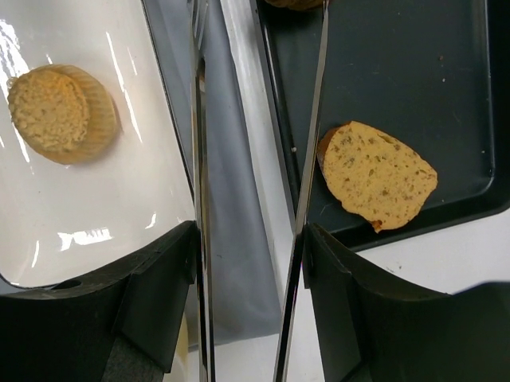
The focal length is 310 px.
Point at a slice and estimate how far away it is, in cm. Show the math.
Pixel: (381, 181)
Edge pixels: (346, 209), (395, 139)
Apparent span = √((395 - 346)² + (209 - 139)²) = 85 px
Physical span ≈ 7.6 cm
Distance = focal length · physical span / apparent span = 310 · 7.6 / 85 = 27.7 cm
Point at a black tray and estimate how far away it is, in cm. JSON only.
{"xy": [417, 69], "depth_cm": 29.3}
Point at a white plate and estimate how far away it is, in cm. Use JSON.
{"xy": [73, 219], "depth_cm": 24.3}
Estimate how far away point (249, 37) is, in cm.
26.2
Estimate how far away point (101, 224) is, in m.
0.246
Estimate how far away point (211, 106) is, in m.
0.254
